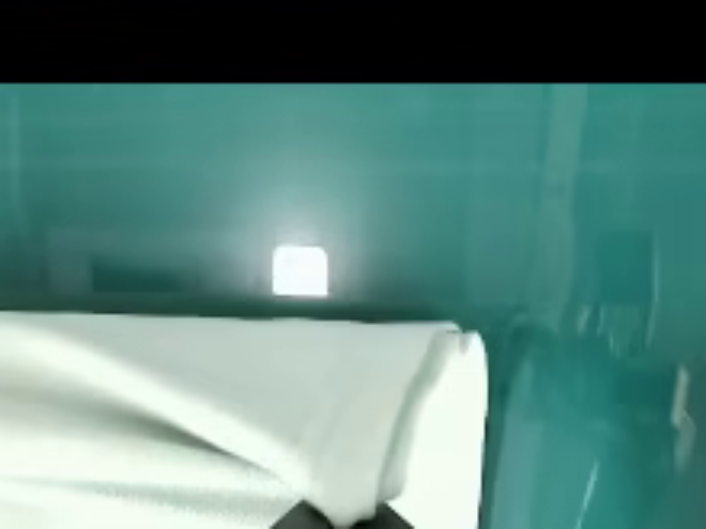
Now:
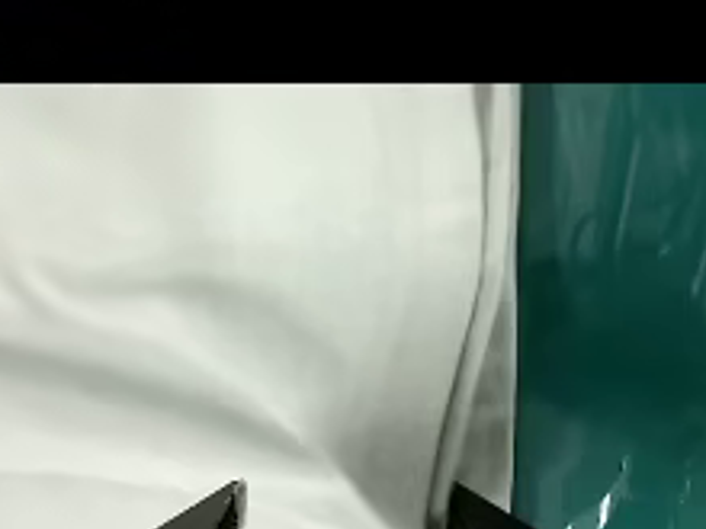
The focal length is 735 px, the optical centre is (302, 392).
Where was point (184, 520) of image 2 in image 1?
on the gripper
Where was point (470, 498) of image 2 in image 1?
on the gripper
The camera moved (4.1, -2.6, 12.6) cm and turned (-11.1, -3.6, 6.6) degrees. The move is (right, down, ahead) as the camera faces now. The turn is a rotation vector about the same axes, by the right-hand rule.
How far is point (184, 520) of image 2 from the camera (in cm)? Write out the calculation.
Match in image 1: it moves with the camera, so can't triangulate
Estimated depth ≈ 13.9 cm
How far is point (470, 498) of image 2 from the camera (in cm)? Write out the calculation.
Match in image 1: it moves with the camera, so can't triangulate
Estimated depth ≈ 16.3 cm
